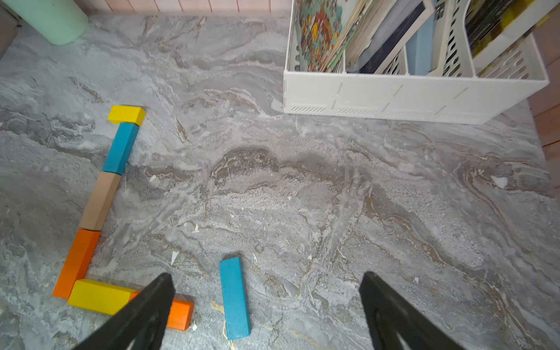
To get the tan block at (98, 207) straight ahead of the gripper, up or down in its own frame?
Down.
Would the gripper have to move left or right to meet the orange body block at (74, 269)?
Left.
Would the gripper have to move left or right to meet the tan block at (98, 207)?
Left.
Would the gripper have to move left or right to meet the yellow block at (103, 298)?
Left.
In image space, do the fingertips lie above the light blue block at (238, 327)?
Yes.
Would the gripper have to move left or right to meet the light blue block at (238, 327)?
Left.
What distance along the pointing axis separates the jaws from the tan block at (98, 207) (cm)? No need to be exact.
20 cm.
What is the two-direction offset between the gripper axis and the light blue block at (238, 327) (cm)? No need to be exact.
Left 4 cm, down 19 cm.
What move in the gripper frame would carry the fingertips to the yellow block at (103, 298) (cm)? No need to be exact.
Left 24 cm, down 19 cm, forward 11 cm.
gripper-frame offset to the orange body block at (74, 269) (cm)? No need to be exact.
Left 30 cm, down 17 cm, forward 14 cm.
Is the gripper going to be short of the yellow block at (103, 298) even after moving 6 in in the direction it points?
No.
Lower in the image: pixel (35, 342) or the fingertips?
Pixel (35, 342).
